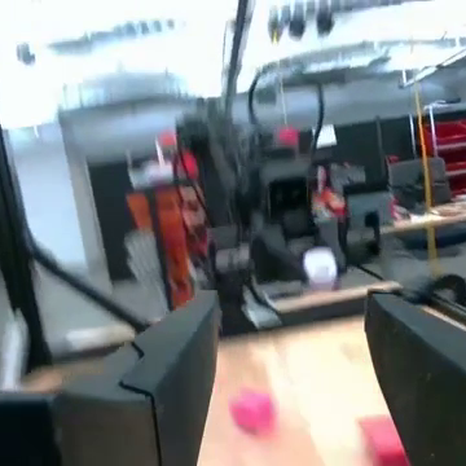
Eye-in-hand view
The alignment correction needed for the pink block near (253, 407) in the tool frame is 0.009 metres to the left and 0.289 metres down.
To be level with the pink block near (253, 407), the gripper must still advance 0.275 metres.
